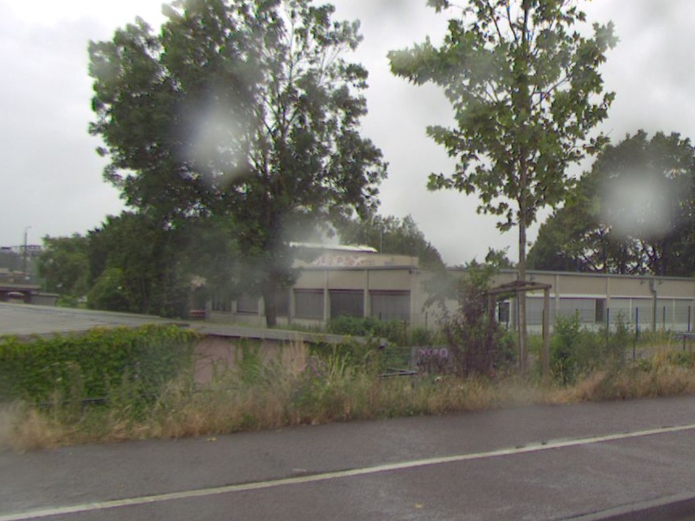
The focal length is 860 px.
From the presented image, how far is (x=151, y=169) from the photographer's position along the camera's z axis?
119 feet

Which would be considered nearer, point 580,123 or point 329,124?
point 580,123

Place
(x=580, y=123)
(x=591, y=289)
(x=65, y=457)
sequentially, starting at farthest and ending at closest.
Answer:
(x=591, y=289) > (x=580, y=123) > (x=65, y=457)

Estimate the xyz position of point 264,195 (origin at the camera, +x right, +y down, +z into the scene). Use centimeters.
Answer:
(-321, -248, 3598)

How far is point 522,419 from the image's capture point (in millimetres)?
9333

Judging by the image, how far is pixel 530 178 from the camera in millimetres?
13369

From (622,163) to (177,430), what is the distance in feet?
230

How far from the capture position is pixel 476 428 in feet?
29.0

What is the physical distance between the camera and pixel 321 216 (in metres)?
43.1

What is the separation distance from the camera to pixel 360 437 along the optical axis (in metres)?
8.15

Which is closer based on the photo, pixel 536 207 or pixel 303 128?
pixel 536 207

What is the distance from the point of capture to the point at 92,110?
3240cm

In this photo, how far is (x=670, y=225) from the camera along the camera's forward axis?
67734mm

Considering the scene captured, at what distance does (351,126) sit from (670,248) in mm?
41156

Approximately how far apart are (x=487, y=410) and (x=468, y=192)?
349cm

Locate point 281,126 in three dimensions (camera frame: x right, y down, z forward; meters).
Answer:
(-2.58, -5.30, 36.87)

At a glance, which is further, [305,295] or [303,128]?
[305,295]

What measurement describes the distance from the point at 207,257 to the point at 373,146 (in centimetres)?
986

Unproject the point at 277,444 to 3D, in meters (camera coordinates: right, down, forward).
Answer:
(-0.60, 1.59, 7.83)

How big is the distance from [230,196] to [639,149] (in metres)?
47.4

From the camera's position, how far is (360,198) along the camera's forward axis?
4038cm

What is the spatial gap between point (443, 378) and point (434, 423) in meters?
2.87

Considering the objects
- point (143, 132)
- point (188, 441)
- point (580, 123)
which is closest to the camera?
point (188, 441)
